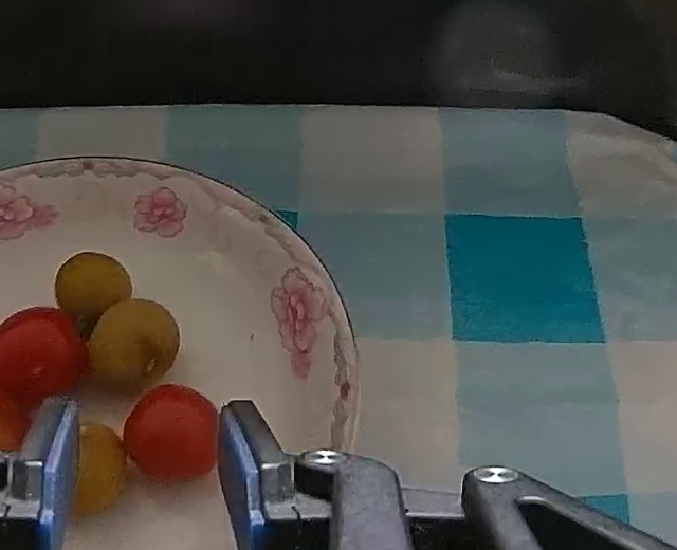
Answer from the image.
Looking at this photo, what's the depth of the spot at (51, 287)? 264 mm
Please estimate how far the spot at (525, 432) lies from the white floral plate at (310, 307). 81 mm
the camera and the red tomato at (169, 431) less than 510 mm apart? (Y/N) Y
Estimate the true distance between the red tomato at (169, 431) and the spot at (16, 249). 102 mm
